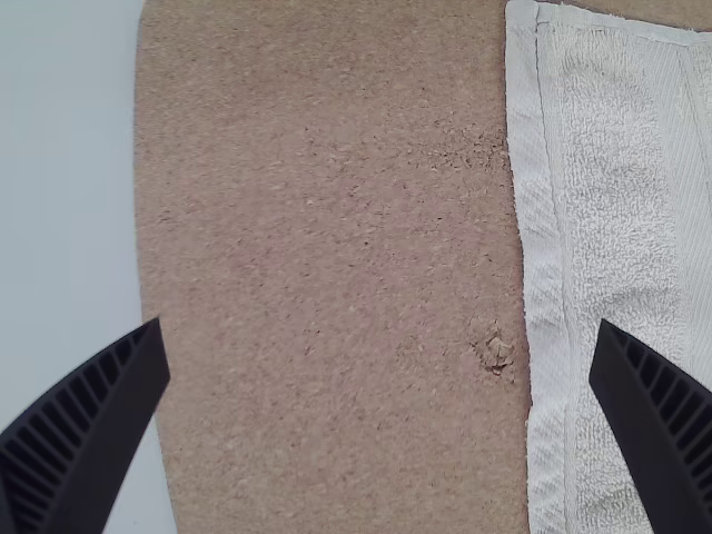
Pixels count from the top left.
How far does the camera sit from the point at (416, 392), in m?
0.20 metres
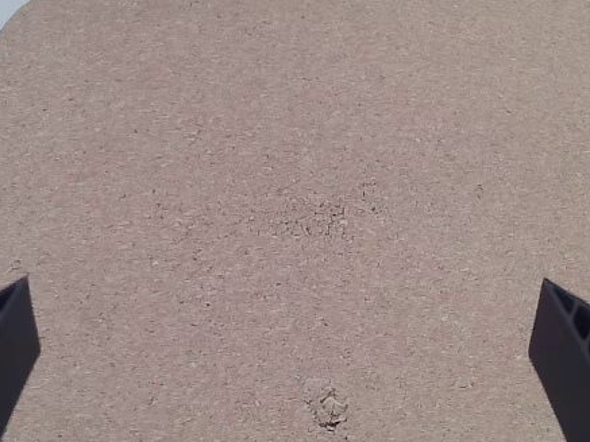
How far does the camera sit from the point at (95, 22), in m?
0.29 metres
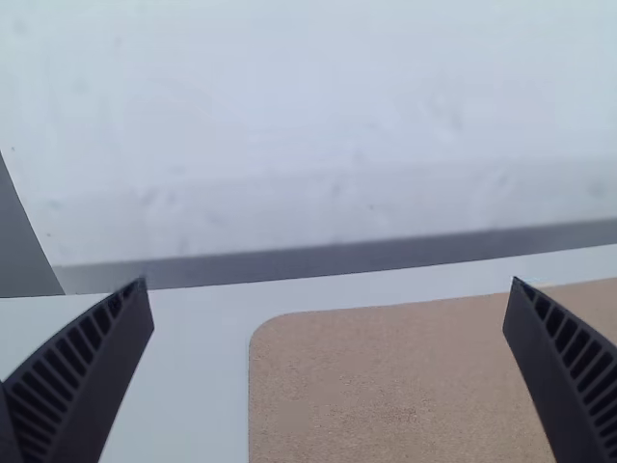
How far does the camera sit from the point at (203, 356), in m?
0.46 metres
